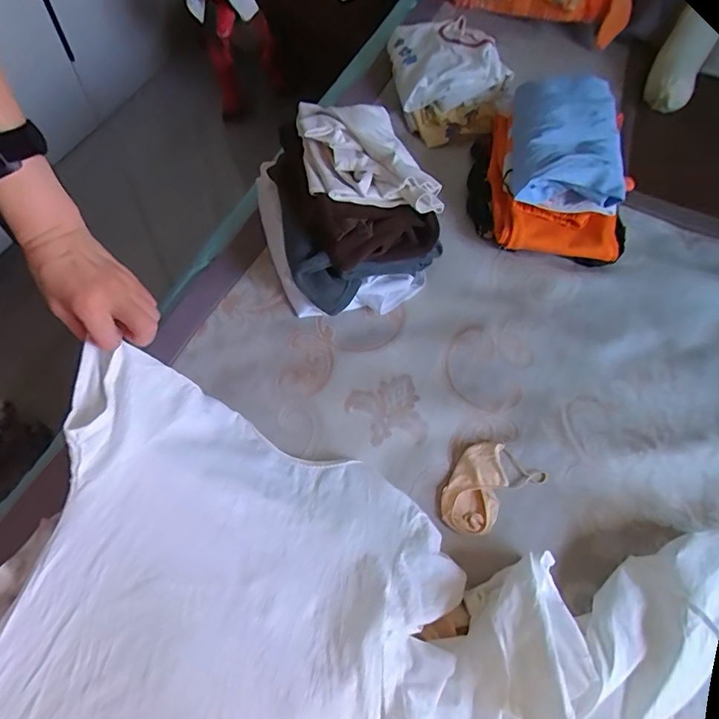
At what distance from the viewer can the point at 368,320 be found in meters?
0.660

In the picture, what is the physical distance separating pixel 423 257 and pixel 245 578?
1.473ft

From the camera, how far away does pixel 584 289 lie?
69.4cm

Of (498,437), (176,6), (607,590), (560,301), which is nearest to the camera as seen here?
(607,590)

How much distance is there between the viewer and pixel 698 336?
680mm

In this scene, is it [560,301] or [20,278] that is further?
[20,278]

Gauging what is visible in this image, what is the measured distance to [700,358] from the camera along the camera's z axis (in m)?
0.665

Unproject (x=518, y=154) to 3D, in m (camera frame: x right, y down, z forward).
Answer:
(0.223, -0.286, 0.669)

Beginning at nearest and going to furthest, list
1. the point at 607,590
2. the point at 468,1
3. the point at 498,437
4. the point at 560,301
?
the point at 607,590, the point at 498,437, the point at 560,301, the point at 468,1

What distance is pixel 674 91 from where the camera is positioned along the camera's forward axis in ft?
2.773

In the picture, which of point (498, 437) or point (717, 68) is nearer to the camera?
point (498, 437)

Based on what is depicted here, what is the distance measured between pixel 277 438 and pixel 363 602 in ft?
0.723

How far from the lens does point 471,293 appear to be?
2.194ft

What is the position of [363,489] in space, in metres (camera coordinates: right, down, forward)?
(0.005, 0.143, 0.529)

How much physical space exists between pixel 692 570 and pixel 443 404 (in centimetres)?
30.1

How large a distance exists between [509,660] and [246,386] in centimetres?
40.5

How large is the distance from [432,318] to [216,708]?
481mm

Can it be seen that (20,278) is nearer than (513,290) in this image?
No

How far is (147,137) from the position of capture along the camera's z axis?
1.816 metres

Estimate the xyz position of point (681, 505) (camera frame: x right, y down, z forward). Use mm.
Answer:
(382, 173, 567)

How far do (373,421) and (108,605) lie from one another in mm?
328

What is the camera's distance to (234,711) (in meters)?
0.357

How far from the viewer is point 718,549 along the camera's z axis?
1.571 feet
